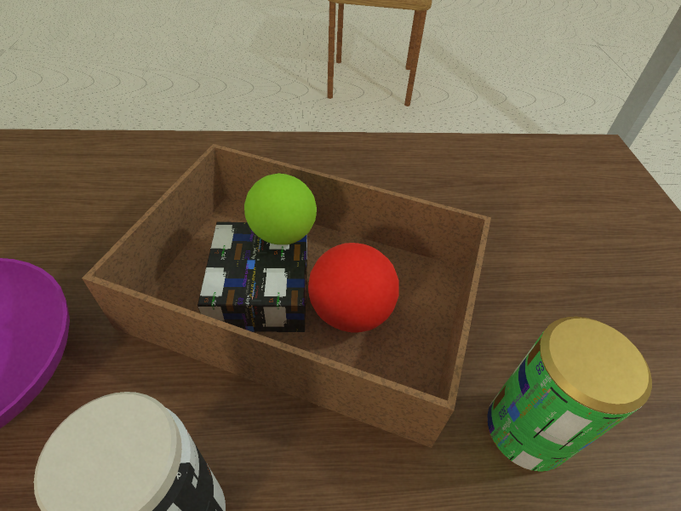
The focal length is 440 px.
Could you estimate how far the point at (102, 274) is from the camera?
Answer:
Around 36.5 cm
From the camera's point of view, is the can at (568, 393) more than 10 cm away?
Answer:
Yes
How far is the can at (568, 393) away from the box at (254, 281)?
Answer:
Around 25.5 cm
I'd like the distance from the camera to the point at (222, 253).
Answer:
Around 41.1 cm
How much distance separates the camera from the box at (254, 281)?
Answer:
Around 39.1 cm
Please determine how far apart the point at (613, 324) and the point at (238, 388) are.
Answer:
Around 36.4 cm
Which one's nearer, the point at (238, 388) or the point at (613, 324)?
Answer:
The point at (238, 388)
